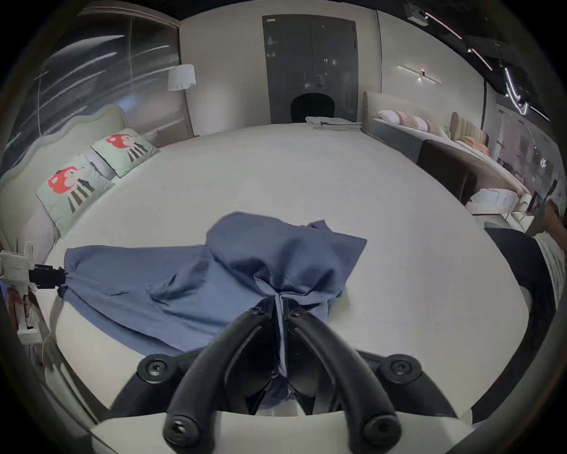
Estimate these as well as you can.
The z-distance from the camera to the surface at (x=257, y=263) is 152 mm.
The z-distance from the camera to the surface at (x=299, y=138) is 664 mm.
The z-distance from the camera to the surface at (x=163, y=199) is 345 mm.
The z-distance from the camera to the surface at (x=322, y=131) is 788 mm.
The z-distance from the camera to the surface at (x=253, y=91) is 2011 mm.
The z-distance from the camera to the surface at (x=191, y=167) is 497 mm.
The depth of the surface at (x=312, y=280) is 139 mm.
The distance from the surface at (x=257, y=263) to the surface at (x=312, y=280) is 53 mm.
